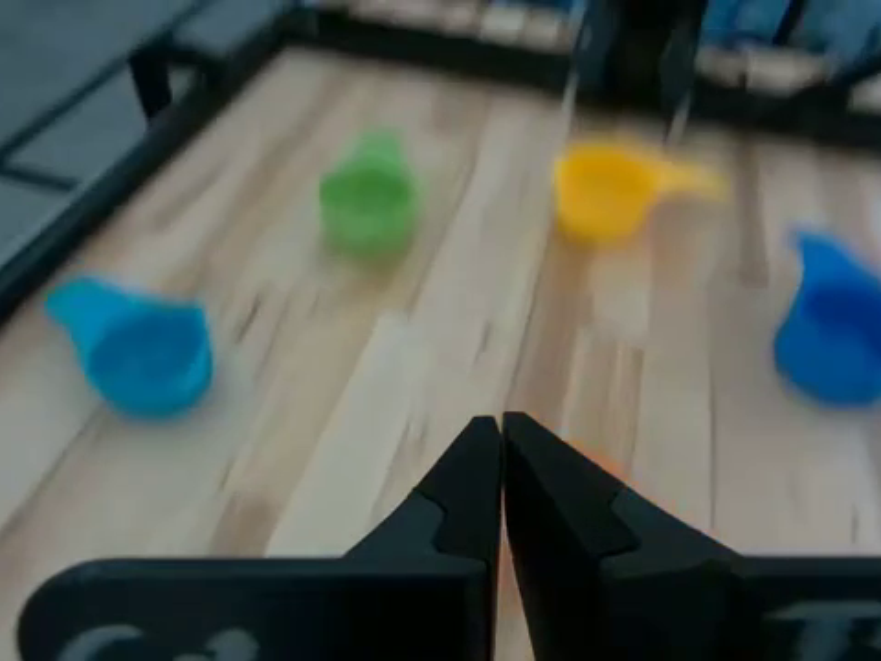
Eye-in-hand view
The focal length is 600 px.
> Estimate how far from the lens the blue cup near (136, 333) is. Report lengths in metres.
0.346 metres
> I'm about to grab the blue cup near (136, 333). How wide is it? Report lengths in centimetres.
8.3 centimetres
